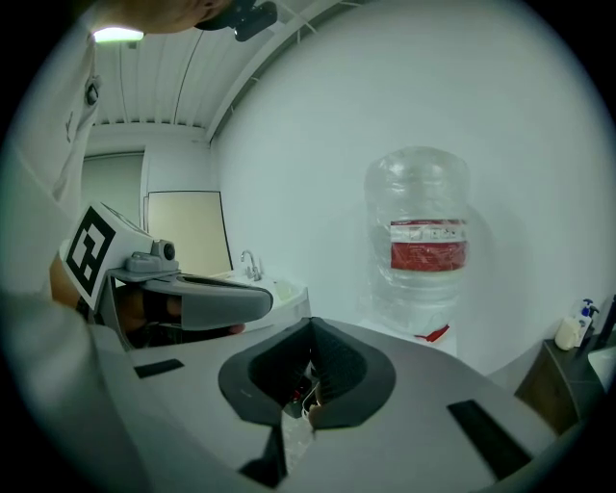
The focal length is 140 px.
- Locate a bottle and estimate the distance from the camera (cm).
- (419, 240), 23.1 cm
